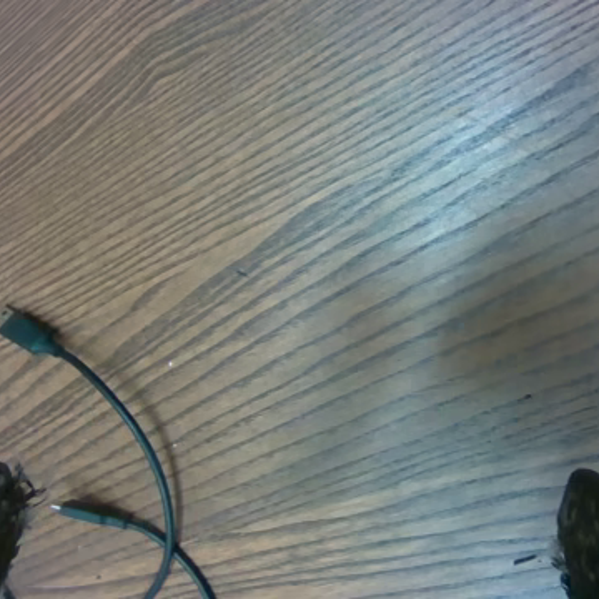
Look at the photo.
Prompt: if the hand moves 36 centimetres straight ahead, does it still fall short of the small connector at <14, 323>
Reply YES or NO.
Response: NO

Prompt: Which side would I find the small connector at <14, 323> on relative to my fingers, left or right?
Response: left

